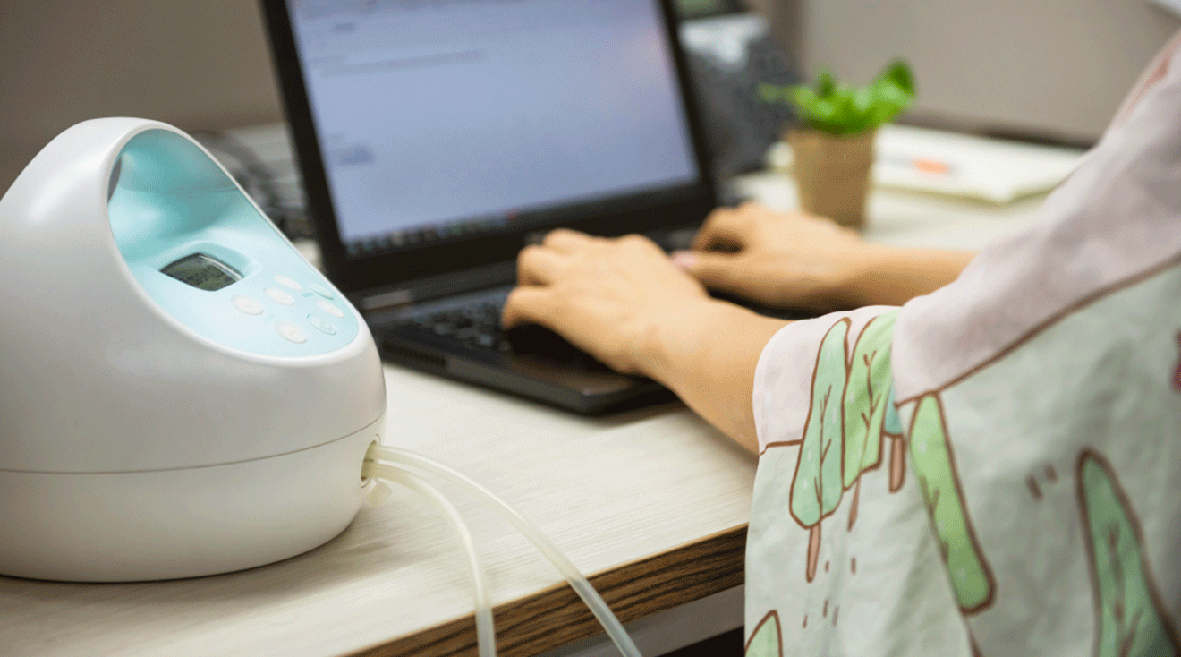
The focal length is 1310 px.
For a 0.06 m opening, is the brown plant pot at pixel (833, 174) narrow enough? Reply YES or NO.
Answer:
NO.
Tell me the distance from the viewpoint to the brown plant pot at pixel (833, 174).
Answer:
Close to 100.4 cm.
